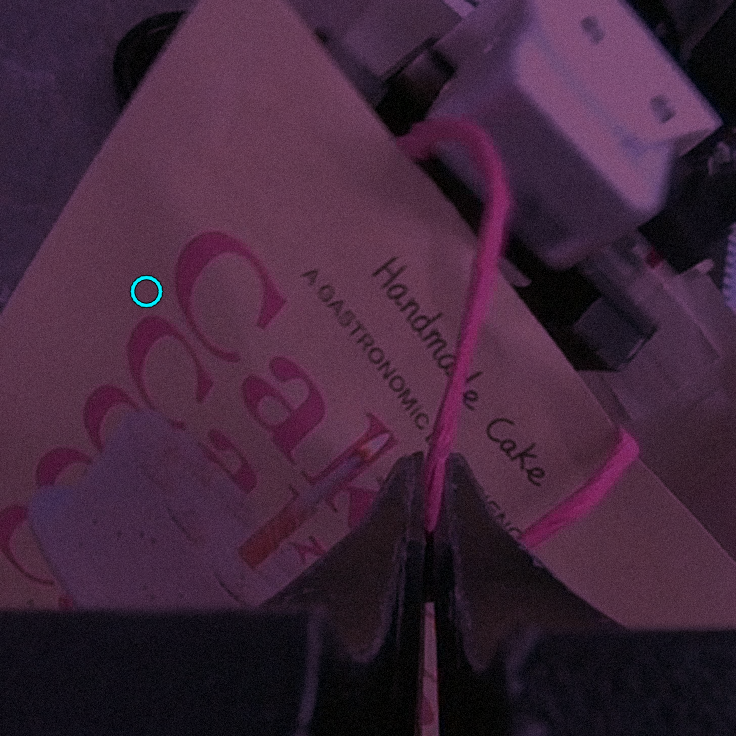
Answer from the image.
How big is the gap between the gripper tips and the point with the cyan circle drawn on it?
The point with the cyan circle drawn on it is 8.5cm away.
